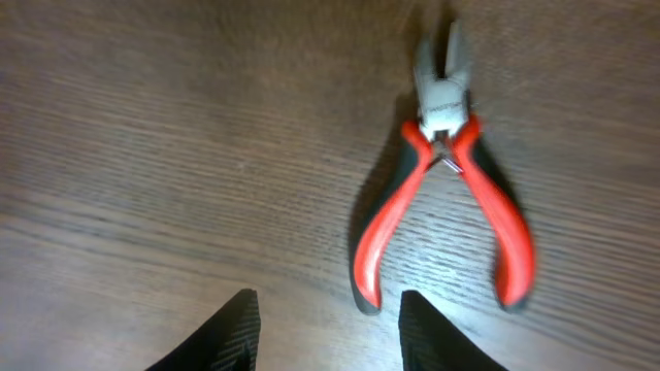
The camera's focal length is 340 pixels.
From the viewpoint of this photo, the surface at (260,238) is 5.7 inches away.
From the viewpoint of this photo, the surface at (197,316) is 6.8 inches away.
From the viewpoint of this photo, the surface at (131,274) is 6.5 inches away.
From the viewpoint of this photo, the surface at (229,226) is 5.7 inches away.
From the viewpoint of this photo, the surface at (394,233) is 5.4 inches away.
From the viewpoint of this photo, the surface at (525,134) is 4.5 inches away.
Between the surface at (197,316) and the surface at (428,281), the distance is 4.6 inches.
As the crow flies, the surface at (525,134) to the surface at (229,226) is 4.7 inches.
